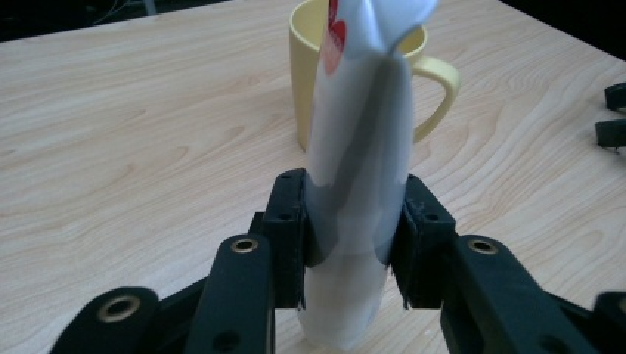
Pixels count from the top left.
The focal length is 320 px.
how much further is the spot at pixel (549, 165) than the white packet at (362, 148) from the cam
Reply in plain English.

Around 20.9 cm deeper.

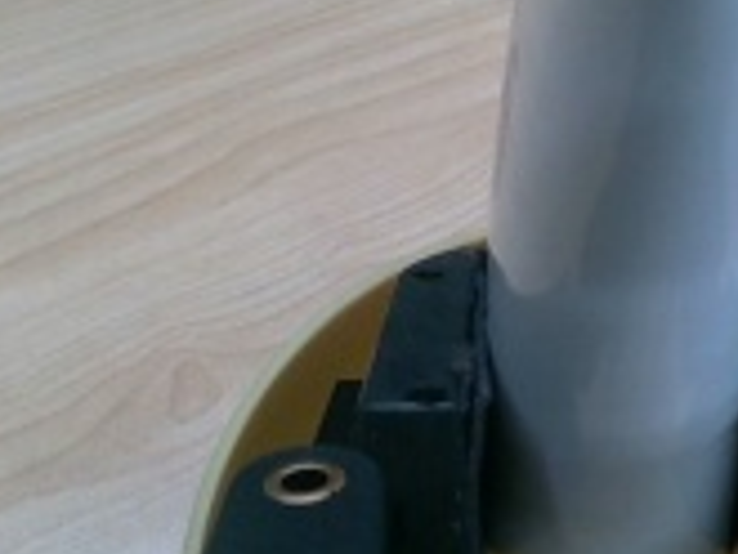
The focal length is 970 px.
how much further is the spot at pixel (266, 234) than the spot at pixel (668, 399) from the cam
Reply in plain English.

Around 17.1 cm deeper.

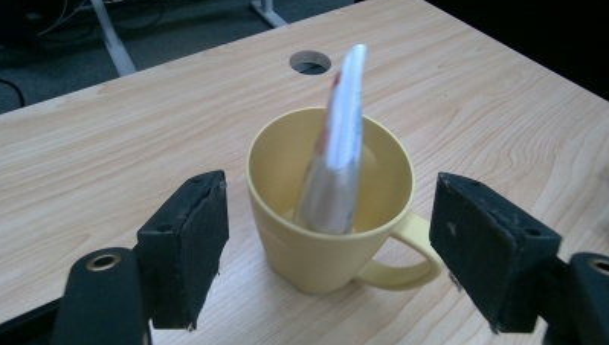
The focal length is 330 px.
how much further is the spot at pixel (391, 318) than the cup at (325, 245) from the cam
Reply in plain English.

Around 7.3 cm deeper.

